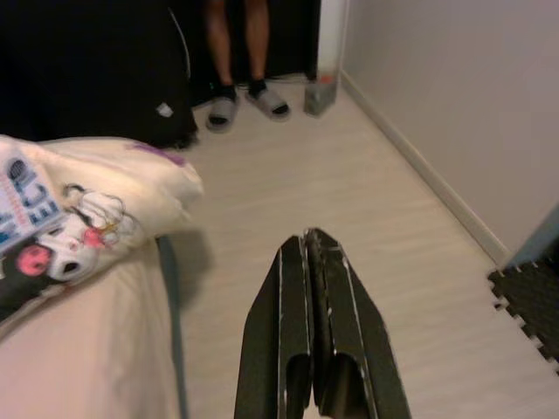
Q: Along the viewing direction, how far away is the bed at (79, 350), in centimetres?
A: 44.6 centimetres.
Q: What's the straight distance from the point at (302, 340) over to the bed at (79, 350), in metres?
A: About 0.482 metres.
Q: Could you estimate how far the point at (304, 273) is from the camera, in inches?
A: Depth: 3.3 inches.
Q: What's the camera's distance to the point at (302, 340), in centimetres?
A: 7.0 centimetres or so.
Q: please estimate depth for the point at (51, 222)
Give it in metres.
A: Roughly 0.488 metres.
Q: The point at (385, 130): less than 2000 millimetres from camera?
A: Yes
